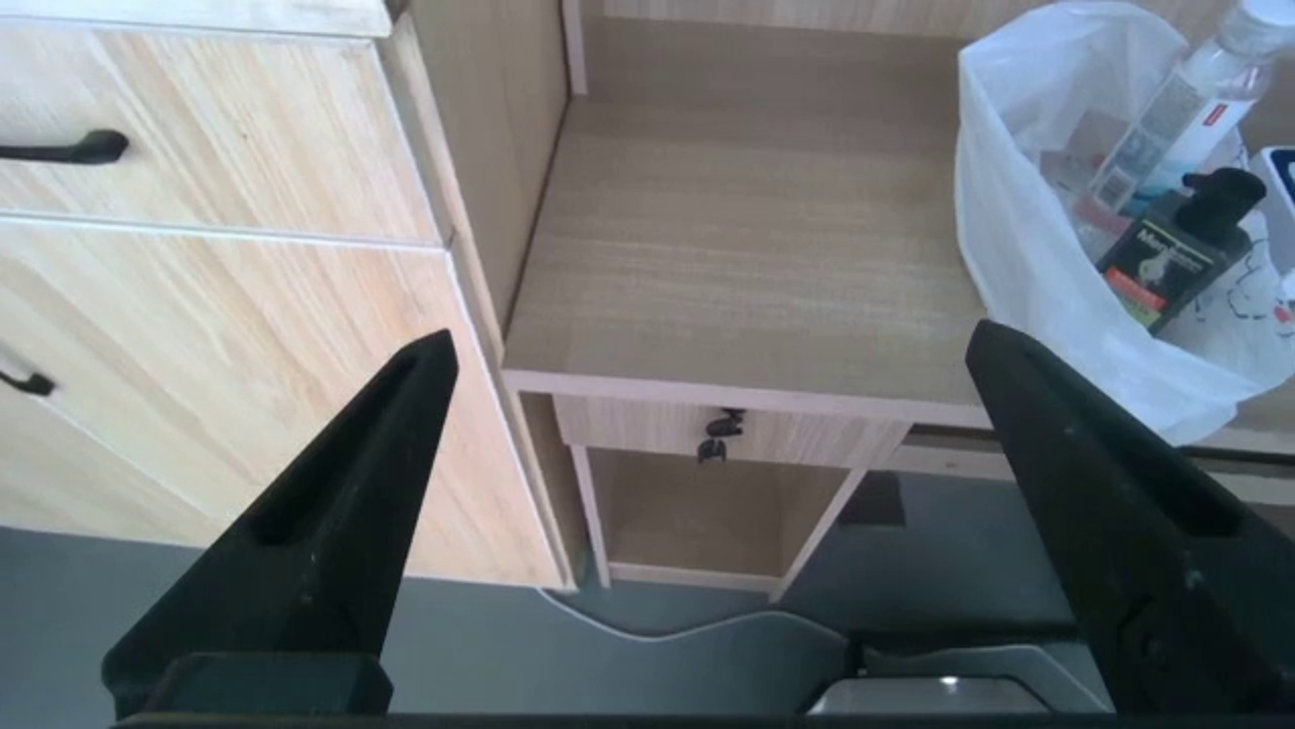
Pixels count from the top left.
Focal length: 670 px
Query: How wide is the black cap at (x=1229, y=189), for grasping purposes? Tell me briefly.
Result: 4.2 centimeters
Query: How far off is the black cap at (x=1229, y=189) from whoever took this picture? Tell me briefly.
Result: The camera is 40.3 centimeters from the black cap at (x=1229, y=189).
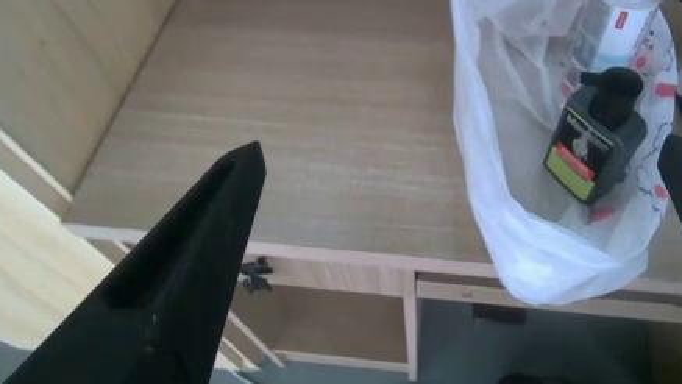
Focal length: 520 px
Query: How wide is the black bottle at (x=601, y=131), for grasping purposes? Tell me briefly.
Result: 6.4 centimeters
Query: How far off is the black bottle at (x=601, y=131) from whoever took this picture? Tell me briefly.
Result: The camera is 39.9 centimeters from the black bottle at (x=601, y=131).
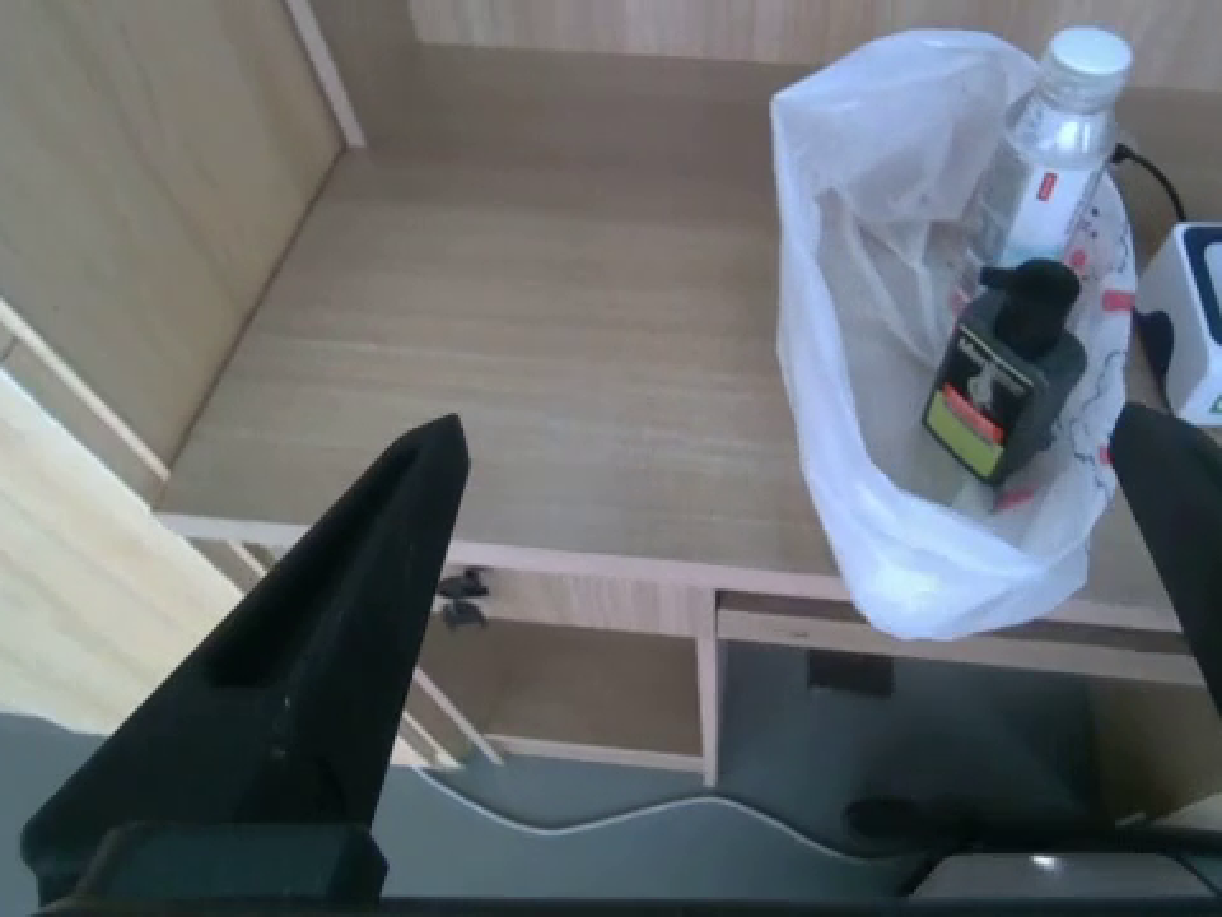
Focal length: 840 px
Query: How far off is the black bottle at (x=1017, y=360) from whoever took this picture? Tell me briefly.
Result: The camera is 40.7 centimeters from the black bottle at (x=1017, y=360).
